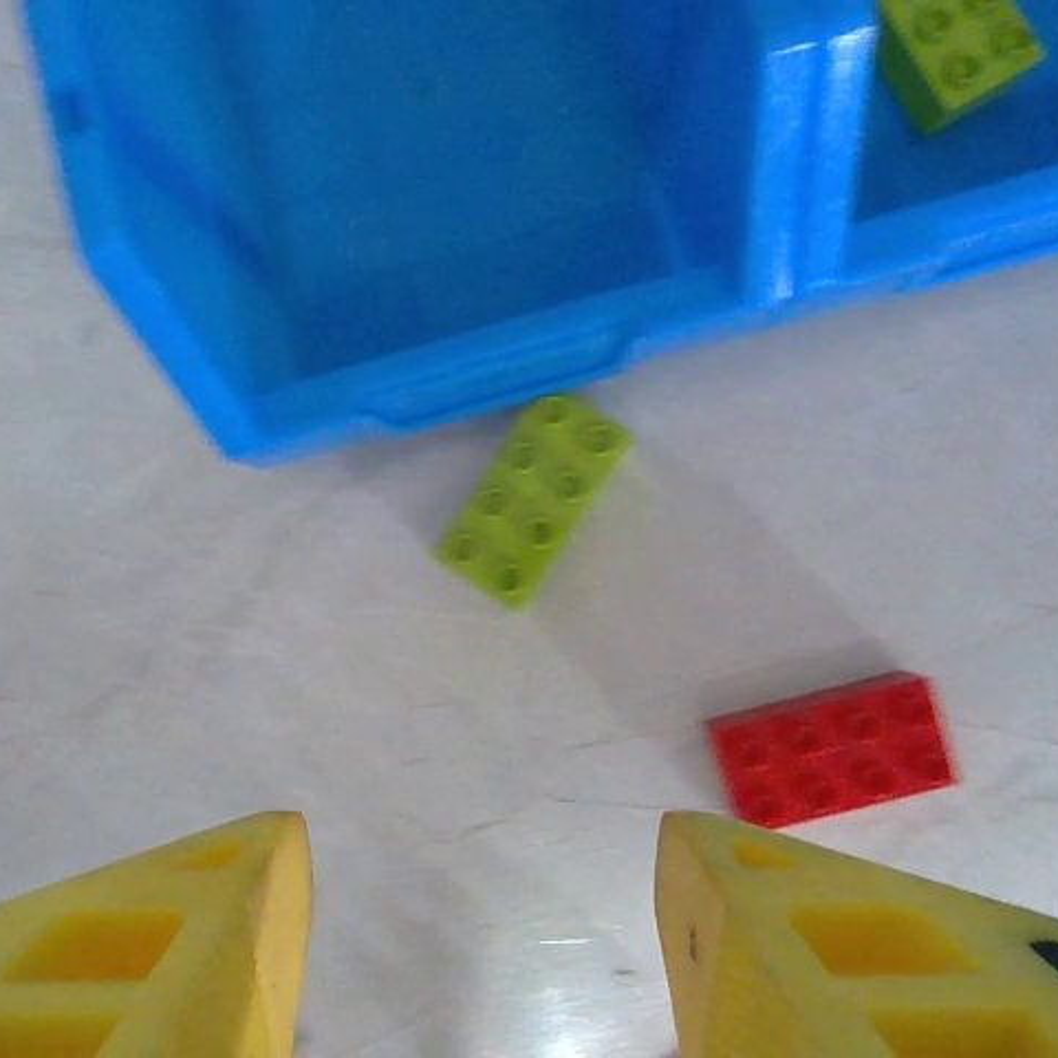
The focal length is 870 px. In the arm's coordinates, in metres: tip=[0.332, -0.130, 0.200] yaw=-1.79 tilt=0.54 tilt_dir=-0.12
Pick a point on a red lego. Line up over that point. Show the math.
Red lego: pixel (834, 748)
Going straight down, the gripper lands at: (510, 691)
Error right in the image ~ 0.093 m
Error up in the image ~ -0.014 m
Image right, in the arm's axes = (cos(yaw), sin(yaw)) = (cos(-1.79), sin(-1.79)) = (-0.217, -0.976)
Image up, in the arm's axes = (-sin(yaw), cos(yaw)) = (0.976, -0.217)
Move = error right * image right + error up * image up = 0.093 * (-0.217, -0.976) + (-0.014) * (0.976, -0.217) = (-0.034, -0.088) m
Goal = tip + move = (0.332, -0.130) + (-0.034, -0.088) = (0.298, -0.218) m
Length of the move = sqrt((-0.034)**2 + (-0.088)**2) = 0.094 m
Lined up already (within 0.02 m)? 0.094 >= 0.02, so no
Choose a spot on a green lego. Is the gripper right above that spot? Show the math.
Green lego: pixel (532, 499)
Going straight down, the gripper lands at: (510, 691)
Error right in the image ~ 0.007 m
Error up in the image ~ 0.059 m
Image right, in the arm's axes = (cos(yaw), sin(yaw)) = (cos(-1.79), sin(-1.79)) = (-0.217, -0.976)
Image up, in the arm's axes = (-sin(yaw), cos(yaw)) = (0.976, -0.217)
Move = error right * image right + error up * image up = 0.007 * (-0.217, -0.976) + 0.059 * (0.976, -0.217) = (0.056, -0.020) m
Goal = tip + move = (0.332, -0.130) + (0.056, -0.020) = (0.388, -0.150) m
Length of the move = sqrt(0.056**2 + (-0.020)**2) = 0.059 m
Lined up (within 0.02 m)? 0.059 >= 0.02, so no
